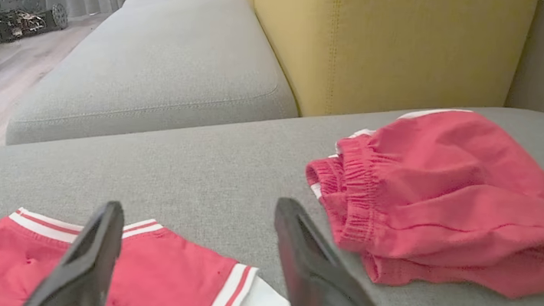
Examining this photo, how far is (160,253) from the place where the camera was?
26.8cm

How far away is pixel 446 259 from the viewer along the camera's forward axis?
25.6 cm

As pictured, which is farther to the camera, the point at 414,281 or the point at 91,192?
the point at 91,192

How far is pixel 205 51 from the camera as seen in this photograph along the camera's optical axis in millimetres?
825

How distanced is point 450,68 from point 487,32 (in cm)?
6.5

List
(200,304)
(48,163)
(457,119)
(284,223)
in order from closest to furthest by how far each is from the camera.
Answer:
1. (284,223)
2. (200,304)
3. (457,119)
4. (48,163)

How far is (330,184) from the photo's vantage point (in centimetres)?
31.2

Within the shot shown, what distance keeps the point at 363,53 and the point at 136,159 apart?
381 millimetres

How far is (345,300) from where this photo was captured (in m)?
0.079

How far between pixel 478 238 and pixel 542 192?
0.286 feet

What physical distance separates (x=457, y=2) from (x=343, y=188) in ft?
1.350

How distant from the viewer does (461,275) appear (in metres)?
0.261

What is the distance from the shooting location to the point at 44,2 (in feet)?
9.893

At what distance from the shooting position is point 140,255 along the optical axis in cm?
26.8

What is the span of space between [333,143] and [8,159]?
0.406 meters

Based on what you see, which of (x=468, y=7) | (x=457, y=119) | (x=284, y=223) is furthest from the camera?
(x=468, y=7)

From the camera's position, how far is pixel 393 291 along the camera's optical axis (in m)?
0.262

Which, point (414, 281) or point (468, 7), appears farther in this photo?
point (468, 7)

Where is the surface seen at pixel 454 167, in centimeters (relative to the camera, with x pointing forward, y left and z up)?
(29.4, -12.6, -1.1)

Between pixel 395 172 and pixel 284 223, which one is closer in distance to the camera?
pixel 284 223

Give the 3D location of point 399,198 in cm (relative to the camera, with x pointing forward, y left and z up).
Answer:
(26.8, -8.2, -3.0)

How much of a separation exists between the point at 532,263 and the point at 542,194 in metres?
0.063

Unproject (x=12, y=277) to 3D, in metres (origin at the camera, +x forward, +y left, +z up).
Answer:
(0.247, 0.195, -0.094)
